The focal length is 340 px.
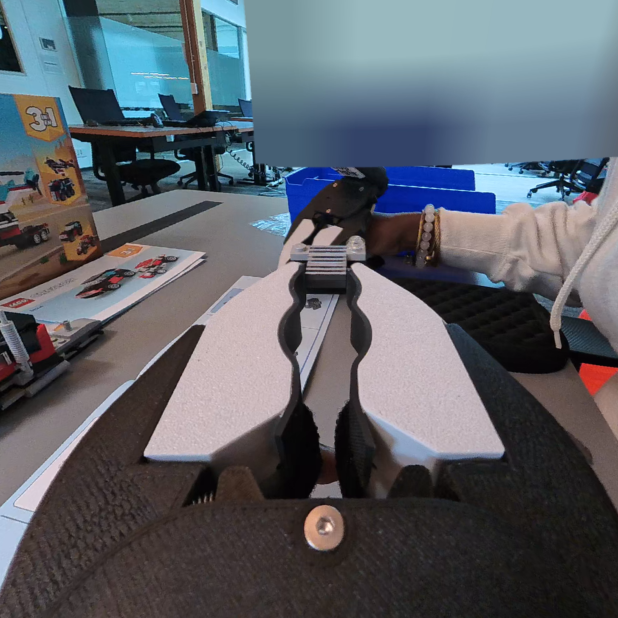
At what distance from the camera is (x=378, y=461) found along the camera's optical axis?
3.00 inches

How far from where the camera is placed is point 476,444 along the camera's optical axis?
0.210 ft

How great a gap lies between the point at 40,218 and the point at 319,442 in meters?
0.392

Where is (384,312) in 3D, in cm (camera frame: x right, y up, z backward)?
(2.2, -0.1, -9.8)

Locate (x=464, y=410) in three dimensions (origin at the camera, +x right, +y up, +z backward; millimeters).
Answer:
(32, -21, -70)

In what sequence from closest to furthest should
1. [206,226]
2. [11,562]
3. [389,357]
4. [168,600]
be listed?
[168,600]
[389,357]
[11,562]
[206,226]

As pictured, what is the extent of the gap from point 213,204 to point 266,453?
0.759 metres

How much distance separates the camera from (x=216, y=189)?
3.503 m

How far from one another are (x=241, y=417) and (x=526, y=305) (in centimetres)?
34.2

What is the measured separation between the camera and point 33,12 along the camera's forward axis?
398.4 centimetres

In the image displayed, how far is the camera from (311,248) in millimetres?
144

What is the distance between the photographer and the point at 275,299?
4.14 inches

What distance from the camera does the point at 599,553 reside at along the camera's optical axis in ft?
0.162

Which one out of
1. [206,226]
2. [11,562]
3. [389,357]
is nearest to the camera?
[389,357]

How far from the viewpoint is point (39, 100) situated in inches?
14.39

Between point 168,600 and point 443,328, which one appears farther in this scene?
point 443,328

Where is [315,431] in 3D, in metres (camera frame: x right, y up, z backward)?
(0.006, -0.076, -0.221)

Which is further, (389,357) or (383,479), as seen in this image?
(383,479)

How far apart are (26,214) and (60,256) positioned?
0.060m

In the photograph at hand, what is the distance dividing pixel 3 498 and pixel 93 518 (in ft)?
0.631

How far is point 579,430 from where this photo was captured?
22.1cm

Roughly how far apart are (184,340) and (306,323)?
242 millimetres

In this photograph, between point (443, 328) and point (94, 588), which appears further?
point (443, 328)
